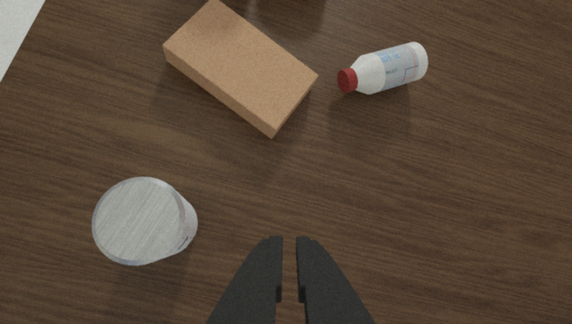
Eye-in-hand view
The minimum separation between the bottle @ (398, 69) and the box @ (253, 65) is 1.3 inches.
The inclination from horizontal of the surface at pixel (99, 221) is 1°.
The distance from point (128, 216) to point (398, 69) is 13.8 inches.
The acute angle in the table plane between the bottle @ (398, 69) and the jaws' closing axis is 23°.
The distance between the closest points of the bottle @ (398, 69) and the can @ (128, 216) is 9.4 inches.
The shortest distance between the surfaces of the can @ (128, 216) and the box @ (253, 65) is 4.8 inches.
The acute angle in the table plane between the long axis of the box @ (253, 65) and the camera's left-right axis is 35°.
